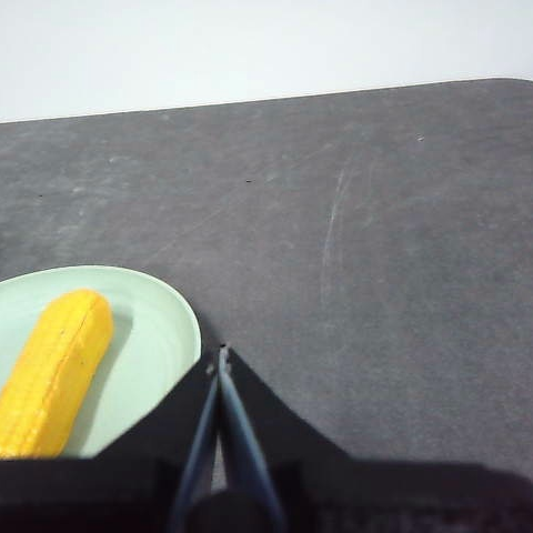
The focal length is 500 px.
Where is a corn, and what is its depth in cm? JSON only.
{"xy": [34, 413], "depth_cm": 23.2}
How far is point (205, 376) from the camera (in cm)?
11.0
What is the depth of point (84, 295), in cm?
30.6
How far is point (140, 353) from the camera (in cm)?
30.7
